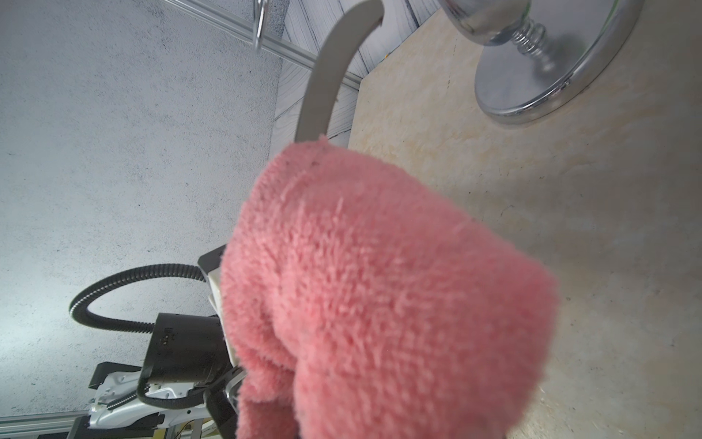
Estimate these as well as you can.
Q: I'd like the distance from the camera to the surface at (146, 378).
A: 20.0cm
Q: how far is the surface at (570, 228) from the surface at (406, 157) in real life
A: 29.1cm
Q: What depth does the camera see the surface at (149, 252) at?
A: 62.4cm
